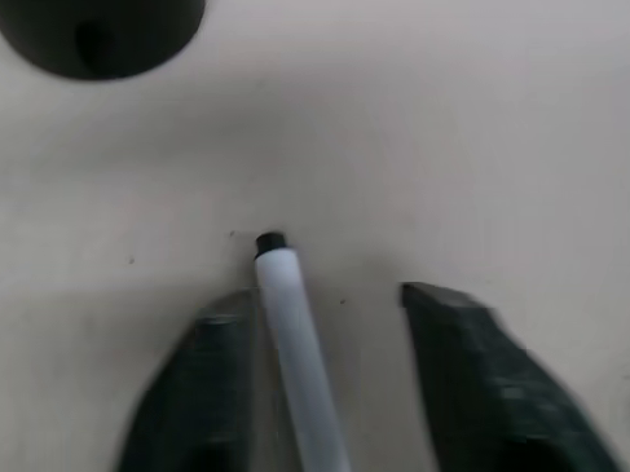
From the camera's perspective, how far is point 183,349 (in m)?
0.08

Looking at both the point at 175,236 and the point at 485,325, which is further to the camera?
the point at 175,236

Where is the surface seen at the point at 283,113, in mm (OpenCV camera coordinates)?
(-8, -33, 137)

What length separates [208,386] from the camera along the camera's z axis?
0.07m

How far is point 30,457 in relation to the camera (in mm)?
93

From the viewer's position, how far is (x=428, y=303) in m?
0.09

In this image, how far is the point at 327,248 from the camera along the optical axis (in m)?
0.12

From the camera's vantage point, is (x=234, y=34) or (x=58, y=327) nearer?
(x=58, y=327)

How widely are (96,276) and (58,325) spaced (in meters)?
0.01

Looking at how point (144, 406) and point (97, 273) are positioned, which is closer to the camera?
point (144, 406)

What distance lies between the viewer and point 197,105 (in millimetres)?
135

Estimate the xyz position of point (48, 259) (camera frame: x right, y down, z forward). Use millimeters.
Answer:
(-61, 5, 112)

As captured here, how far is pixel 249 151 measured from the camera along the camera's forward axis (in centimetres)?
13.1

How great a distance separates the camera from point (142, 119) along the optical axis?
0.13m

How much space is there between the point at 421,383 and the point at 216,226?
59 millimetres

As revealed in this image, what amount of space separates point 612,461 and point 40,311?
106mm

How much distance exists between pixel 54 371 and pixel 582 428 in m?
0.09

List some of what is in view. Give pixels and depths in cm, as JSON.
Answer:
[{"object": "white marker", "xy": [303, 387], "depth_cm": 10.3}]
